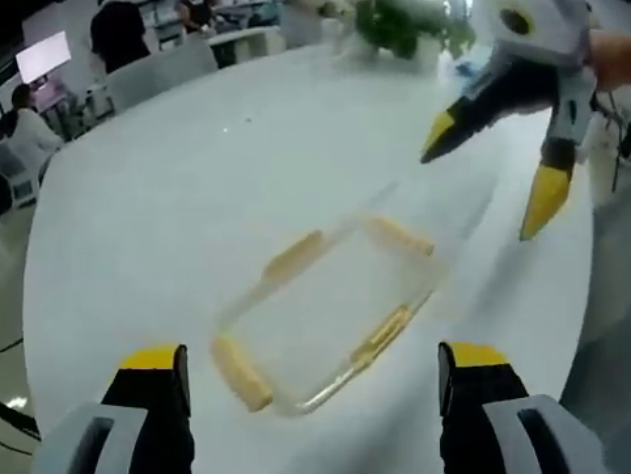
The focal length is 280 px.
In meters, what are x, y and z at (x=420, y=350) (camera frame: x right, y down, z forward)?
(0.079, 0.087, 0.189)

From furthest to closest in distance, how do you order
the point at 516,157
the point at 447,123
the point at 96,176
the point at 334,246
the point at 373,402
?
the point at 96,176 → the point at 516,157 → the point at 334,246 → the point at 447,123 → the point at 373,402

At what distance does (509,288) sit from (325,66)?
0.809 m

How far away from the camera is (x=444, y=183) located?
0.315m

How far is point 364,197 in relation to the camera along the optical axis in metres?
0.309

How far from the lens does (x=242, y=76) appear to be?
0.755m

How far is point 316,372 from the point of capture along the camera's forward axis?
0.185 m

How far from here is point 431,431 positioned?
14.5cm

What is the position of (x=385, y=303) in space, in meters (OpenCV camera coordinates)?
(0.057, 0.054, 0.218)

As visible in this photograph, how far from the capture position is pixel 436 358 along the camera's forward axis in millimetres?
182

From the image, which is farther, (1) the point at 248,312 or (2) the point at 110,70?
(2) the point at 110,70

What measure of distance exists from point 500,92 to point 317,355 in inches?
10.01

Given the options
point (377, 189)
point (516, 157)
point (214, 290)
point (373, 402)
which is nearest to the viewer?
point (373, 402)

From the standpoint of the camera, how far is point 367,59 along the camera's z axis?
795mm

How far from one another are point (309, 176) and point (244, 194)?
8.5 centimetres

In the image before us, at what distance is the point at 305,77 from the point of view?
26.25 inches

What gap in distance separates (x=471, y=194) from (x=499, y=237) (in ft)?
0.237

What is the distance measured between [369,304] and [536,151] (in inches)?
16.88

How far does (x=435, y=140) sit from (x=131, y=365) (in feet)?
0.813

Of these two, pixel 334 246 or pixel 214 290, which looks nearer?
pixel 214 290

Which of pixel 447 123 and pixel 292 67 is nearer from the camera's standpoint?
pixel 447 123

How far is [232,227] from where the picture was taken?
0.959 feet

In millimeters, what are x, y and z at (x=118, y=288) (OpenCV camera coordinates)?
(-213, 60, 243)
